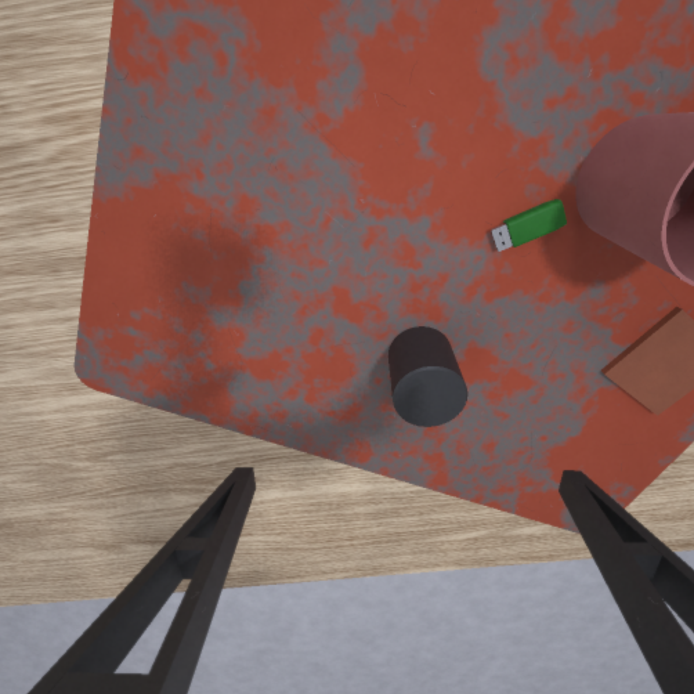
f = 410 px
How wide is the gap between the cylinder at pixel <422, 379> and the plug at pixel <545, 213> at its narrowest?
~6.4 cm

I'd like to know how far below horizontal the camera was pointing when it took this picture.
~60 deg

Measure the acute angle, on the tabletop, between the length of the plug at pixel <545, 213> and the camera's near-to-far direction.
~61 deg

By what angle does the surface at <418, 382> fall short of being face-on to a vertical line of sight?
~0 deg

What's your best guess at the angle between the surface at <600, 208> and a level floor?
~88 deg

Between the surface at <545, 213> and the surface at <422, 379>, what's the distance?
~11.7 cm

